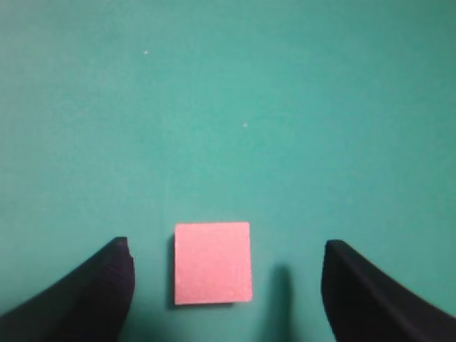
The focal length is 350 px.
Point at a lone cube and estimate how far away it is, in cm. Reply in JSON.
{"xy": [213, 262], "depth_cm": 14.5}
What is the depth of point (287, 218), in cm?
18.2
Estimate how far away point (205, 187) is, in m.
0.182
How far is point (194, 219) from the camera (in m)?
0.178
